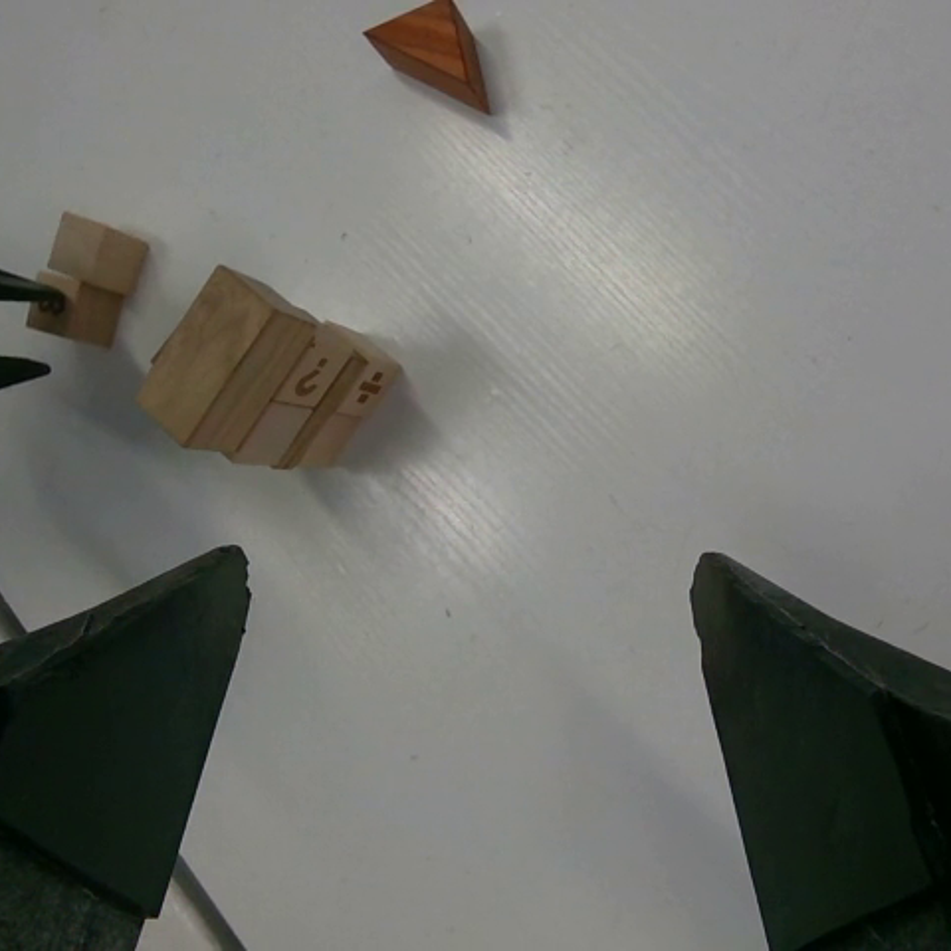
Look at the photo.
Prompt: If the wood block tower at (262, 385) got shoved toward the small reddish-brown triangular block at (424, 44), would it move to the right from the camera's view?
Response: yes

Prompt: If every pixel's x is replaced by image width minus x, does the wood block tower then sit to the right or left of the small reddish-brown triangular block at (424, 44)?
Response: right

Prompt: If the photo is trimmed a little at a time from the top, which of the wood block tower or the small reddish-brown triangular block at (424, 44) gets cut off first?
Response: the small reddish-brown triangular block

